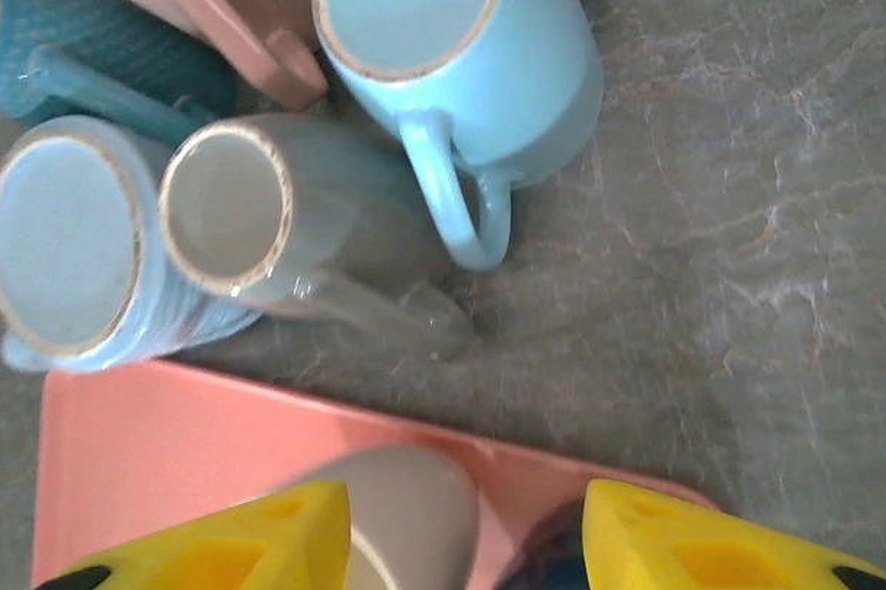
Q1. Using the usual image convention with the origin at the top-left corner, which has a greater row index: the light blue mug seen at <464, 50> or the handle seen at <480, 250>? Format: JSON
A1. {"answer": "the handle"}

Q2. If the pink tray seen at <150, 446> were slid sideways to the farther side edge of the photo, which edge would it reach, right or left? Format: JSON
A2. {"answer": "right"}

